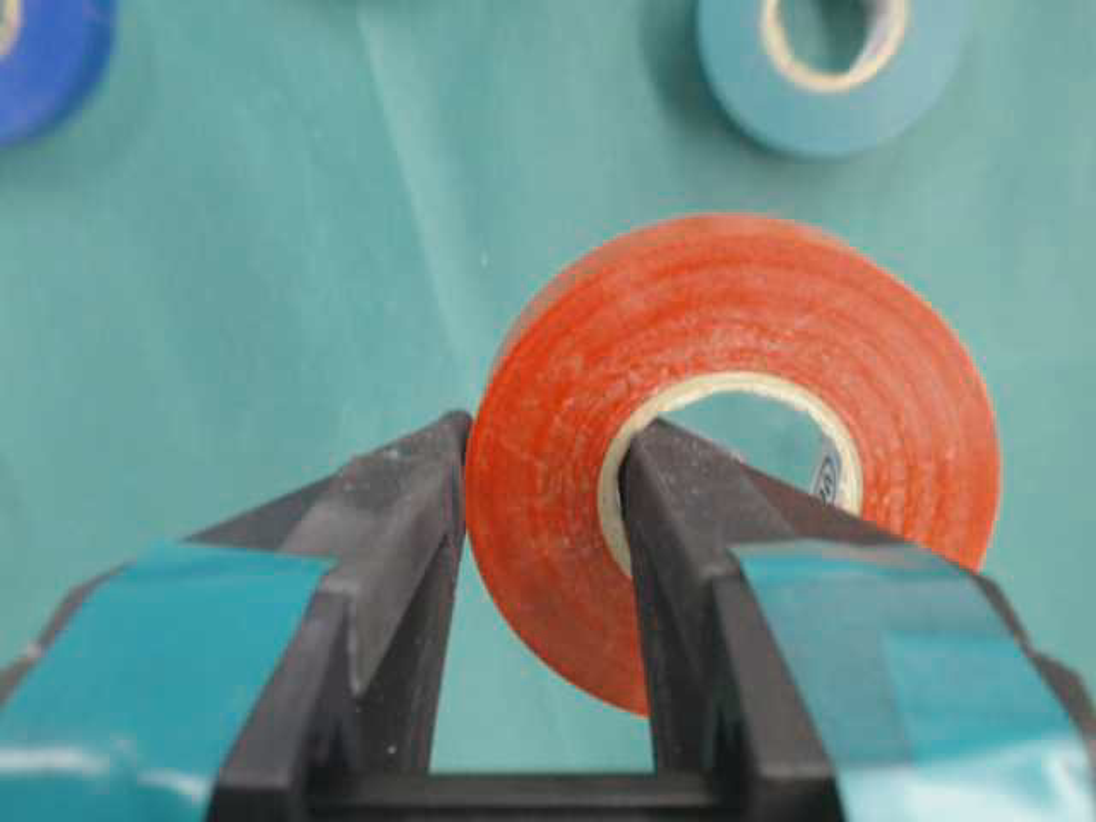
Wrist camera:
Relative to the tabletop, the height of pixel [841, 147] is 1.6 cm.
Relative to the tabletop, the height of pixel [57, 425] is 0.0 cm.
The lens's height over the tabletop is 31.9 cm.
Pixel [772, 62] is 1.6 cm above the tabletop.
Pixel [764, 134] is 1.6 cm above the tabletop.
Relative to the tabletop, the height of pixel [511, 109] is 0.0 cm.
